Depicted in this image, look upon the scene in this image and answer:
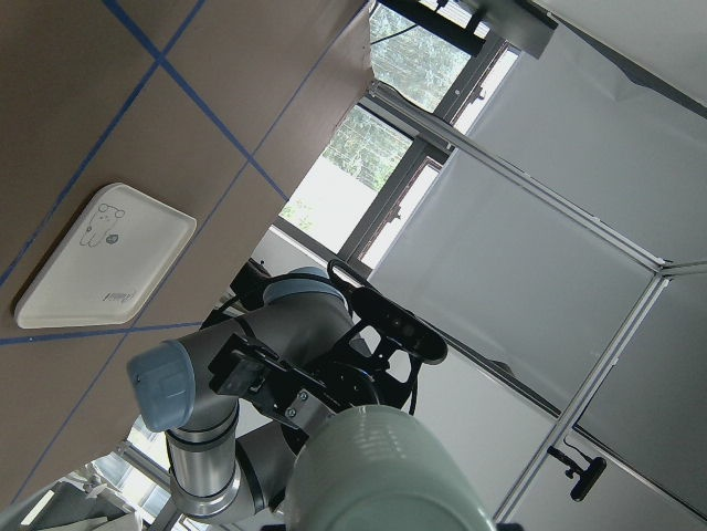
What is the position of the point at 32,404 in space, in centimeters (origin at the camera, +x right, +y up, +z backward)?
(-51.1, -21.7, -81.3)

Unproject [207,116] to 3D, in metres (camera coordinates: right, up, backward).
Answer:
(-0.214, 0.221, -0.751)

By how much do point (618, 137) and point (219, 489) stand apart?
2.708m

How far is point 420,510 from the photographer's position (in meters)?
0.135

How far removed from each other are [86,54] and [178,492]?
1.547 feet

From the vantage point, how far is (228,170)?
92.3cm

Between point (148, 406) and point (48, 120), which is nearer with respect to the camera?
point (148, 406)

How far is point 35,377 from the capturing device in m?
0.774

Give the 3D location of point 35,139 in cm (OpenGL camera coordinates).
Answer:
(-31.1, 12.5, -50.0)

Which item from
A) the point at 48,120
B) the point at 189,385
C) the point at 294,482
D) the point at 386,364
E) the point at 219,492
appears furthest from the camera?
the point at 219,492

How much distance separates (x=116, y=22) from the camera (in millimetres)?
499

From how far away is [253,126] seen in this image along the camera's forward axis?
0.908 m

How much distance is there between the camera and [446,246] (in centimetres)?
258.2

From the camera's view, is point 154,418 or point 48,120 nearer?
point 154,418

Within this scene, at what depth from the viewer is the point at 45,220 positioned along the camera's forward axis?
0.583 m

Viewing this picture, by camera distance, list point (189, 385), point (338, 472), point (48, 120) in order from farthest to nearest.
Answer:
point (48, 120), point (189, 385), point (338, 472)

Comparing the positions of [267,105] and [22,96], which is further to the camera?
[267,105]

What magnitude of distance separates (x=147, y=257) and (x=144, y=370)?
17.97 inches

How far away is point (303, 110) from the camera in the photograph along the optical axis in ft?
3.497

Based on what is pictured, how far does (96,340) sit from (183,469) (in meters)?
0.433

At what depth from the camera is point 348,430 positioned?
0.166 metres

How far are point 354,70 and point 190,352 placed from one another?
0.922 meters

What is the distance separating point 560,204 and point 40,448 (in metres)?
1.278
